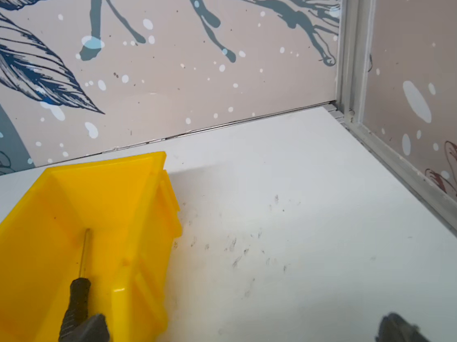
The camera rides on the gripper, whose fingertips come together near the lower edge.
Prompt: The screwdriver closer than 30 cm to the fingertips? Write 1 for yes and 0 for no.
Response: 1

